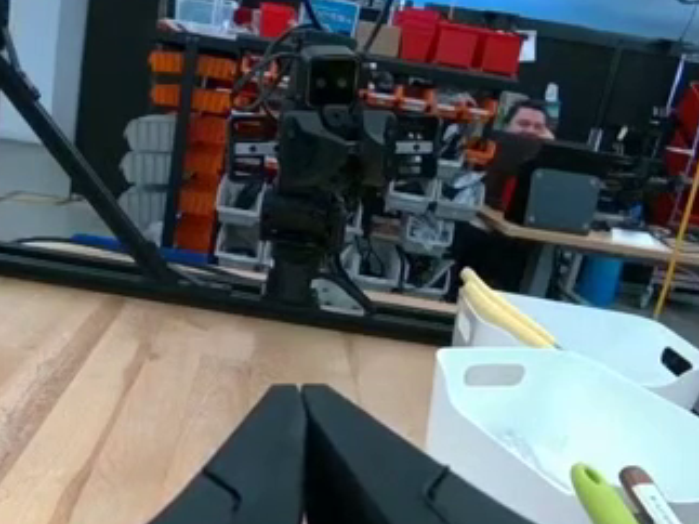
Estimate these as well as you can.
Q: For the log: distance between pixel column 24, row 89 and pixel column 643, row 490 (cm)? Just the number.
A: 62.1
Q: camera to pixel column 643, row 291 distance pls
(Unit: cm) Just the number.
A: 387.0
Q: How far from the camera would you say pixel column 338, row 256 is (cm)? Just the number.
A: 78.1
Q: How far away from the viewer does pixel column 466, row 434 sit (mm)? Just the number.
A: 473
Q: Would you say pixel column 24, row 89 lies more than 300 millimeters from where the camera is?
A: Yep.
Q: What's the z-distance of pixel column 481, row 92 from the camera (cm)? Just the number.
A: 241.0
